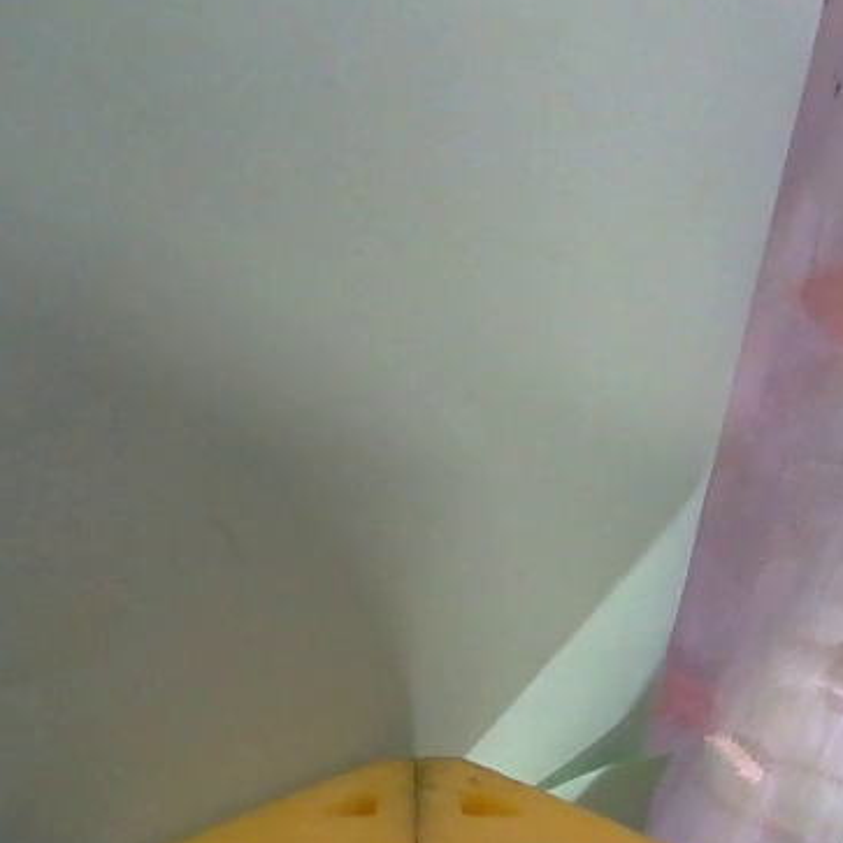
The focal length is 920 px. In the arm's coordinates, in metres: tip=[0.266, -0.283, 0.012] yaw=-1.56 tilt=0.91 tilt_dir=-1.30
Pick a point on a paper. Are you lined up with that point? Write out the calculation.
Paper: pixel (316, 245)
Spot straight below the gripper: (416, 749)
Offset right in the picture ≈ -0.015 m
Offset up in the picture ≈ 0.052 m
Picture right, in the arm's axes = (cos(yaw), sin(yaw)) = (cos(-1.56), sin(-1.56)) = (0.011, -1.000)
Picture up, in the arm's axes = (-sin(yaw), cos(yaw)) = (1.000, 0.011)
Move = offset right × picture right + offset up × picture up = -0.015 × (0.011, -1.000) + 0.052 × (1.000, 0.011) = (0.052, 0.016) m
New position = tip + move = (0.266, -0.283) + (0.052, 0.016) = (0.318, -0.267) m
Distance to move = √(0.052² + 0.016²) = 0.054 m
Lined up (within 0.02 m)? 0.054 ≥ 0.02, so no
